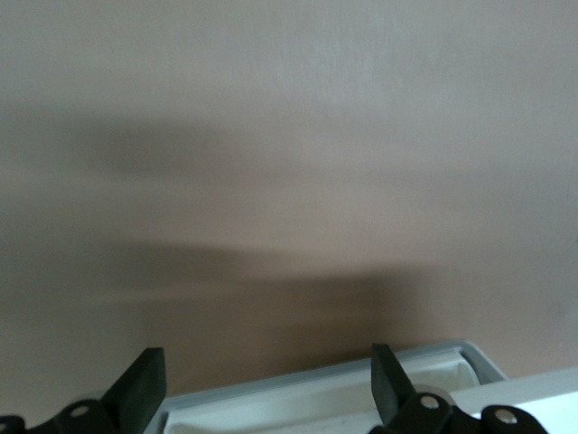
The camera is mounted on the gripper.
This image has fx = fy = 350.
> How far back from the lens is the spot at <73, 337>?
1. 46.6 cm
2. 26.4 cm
2. 26.4 cm
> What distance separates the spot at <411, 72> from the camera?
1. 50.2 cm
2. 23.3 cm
2. 23.3 cm
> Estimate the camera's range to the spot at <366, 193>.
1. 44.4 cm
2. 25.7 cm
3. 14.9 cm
2. 25.7 cm
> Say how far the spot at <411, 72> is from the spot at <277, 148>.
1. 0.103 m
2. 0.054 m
1. 0.103 m
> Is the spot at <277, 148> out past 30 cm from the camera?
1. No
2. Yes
1. No
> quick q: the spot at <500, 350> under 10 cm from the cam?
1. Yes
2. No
2. No
